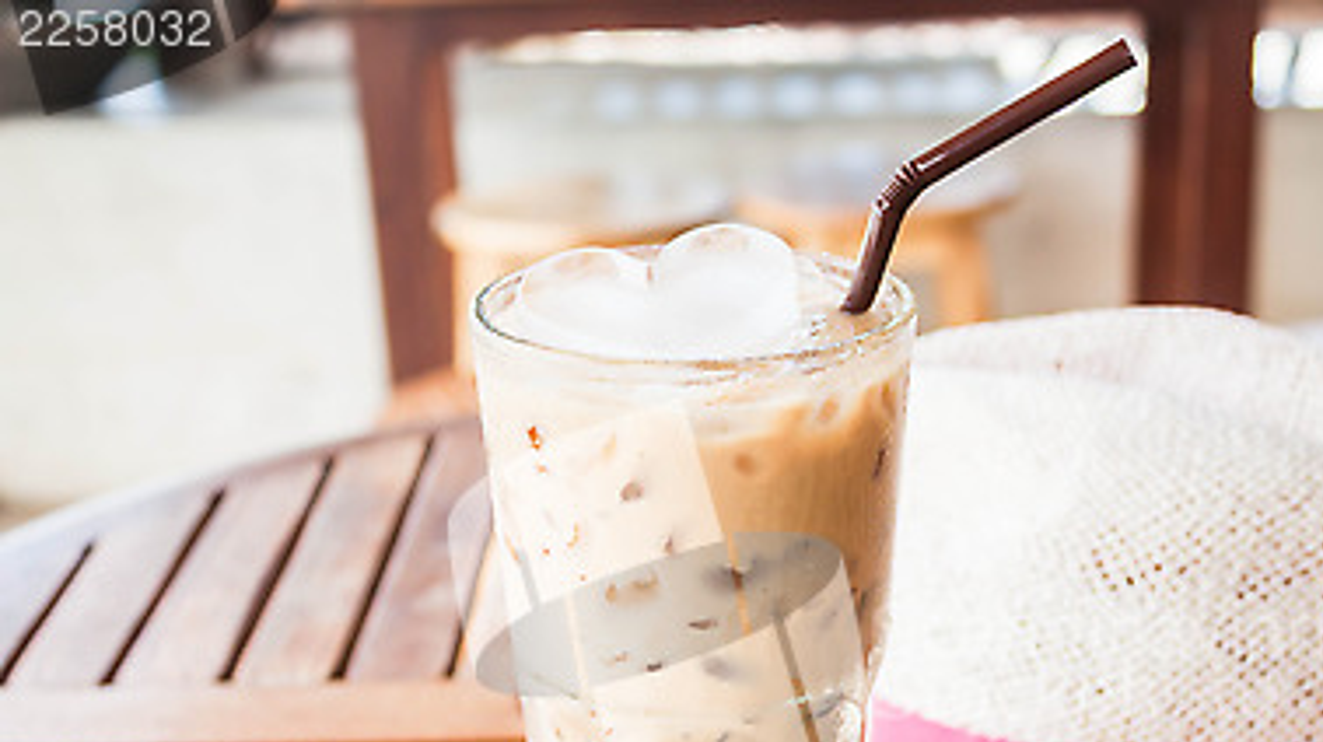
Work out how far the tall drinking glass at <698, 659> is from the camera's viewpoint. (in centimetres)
59.8 centimeters.
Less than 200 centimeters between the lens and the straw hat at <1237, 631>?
Yes.
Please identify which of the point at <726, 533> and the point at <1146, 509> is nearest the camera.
The point at <726, 533>.
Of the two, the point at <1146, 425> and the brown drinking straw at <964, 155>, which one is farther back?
The point at <1146, 425>.
